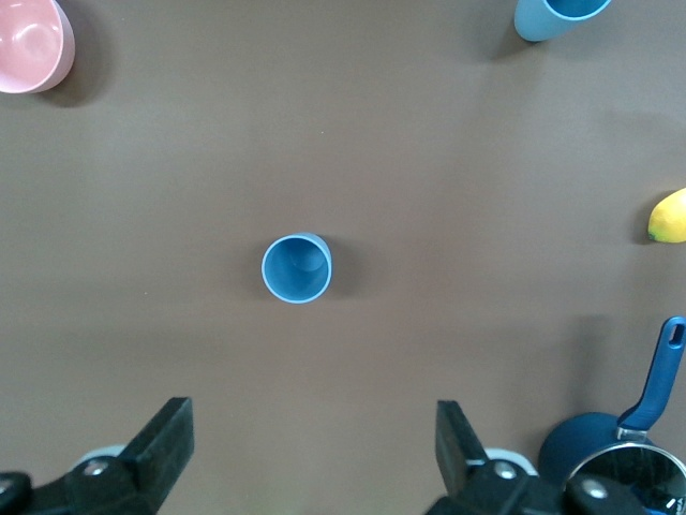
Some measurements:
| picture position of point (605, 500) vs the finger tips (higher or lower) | Lower |
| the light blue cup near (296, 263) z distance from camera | 57.3 centimeters |
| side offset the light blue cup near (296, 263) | Left: 5.3 centimeters |
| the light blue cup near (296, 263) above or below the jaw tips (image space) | Above |
